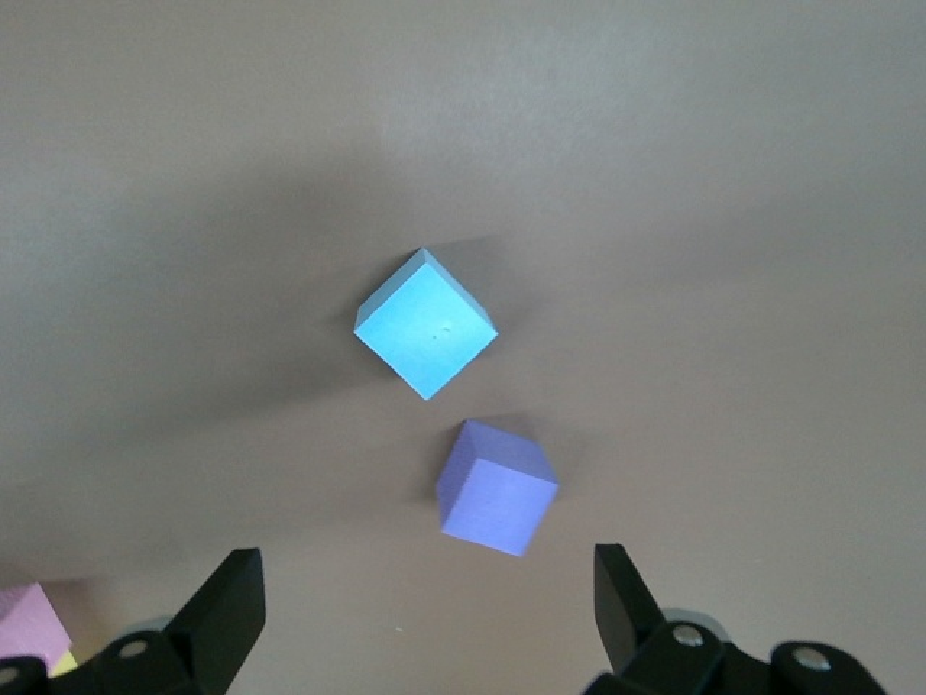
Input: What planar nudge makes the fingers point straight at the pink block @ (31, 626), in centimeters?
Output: Translate 30.3 centimeters to the left and 16.8 centimeters down.
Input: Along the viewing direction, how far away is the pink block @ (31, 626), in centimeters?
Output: 40.4 centimeters, roughly.
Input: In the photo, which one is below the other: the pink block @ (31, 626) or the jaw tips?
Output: The pink block @ (31, 626) appears below the jaw tips in the photo.
